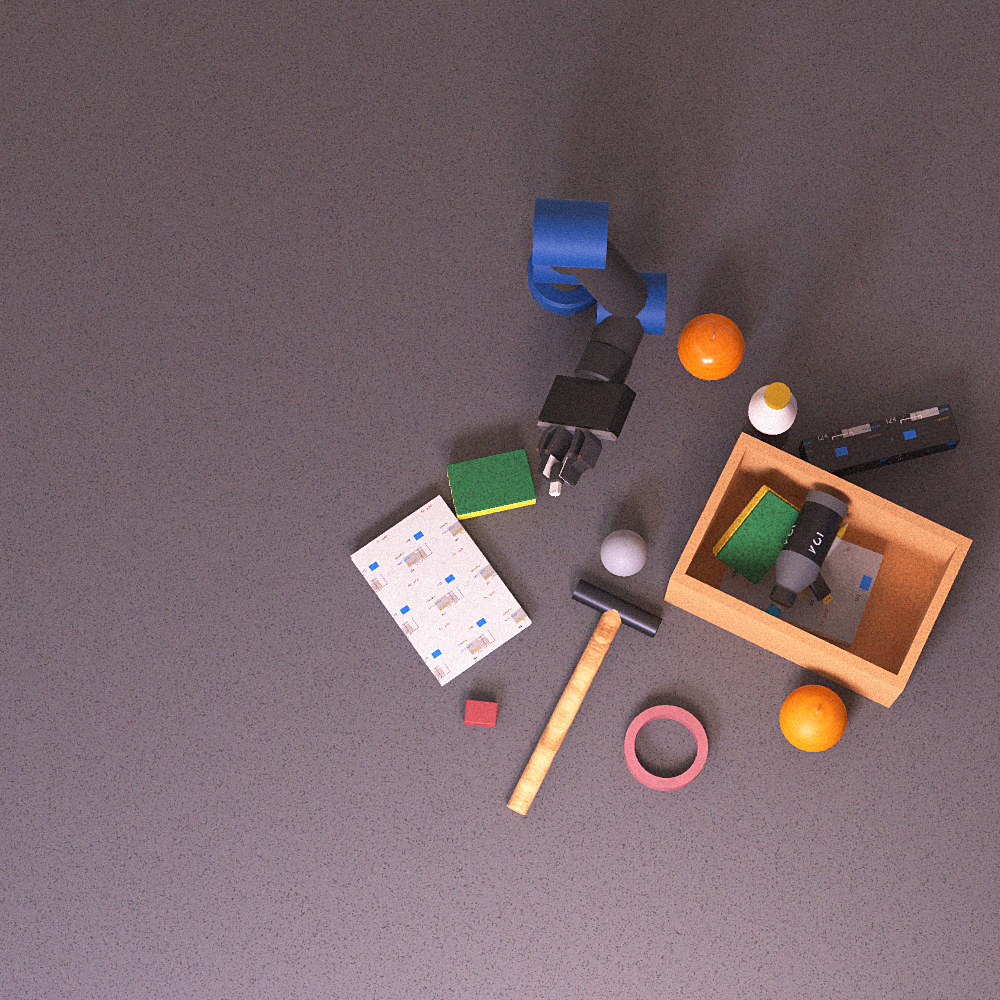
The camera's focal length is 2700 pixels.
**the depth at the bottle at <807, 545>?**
That's 317 centimeters.

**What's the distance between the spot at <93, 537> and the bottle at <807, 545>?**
I get 87 centimeters.

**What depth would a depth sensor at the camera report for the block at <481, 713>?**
About 323 centimeters.

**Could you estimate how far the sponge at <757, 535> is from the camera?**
The depth is 322 centimeters.

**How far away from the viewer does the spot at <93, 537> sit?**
Somewhere near 331 centimeters.

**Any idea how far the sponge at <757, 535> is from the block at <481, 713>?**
Just about 39 centimeters.

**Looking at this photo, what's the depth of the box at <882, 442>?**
Looks like 329 centimeters.

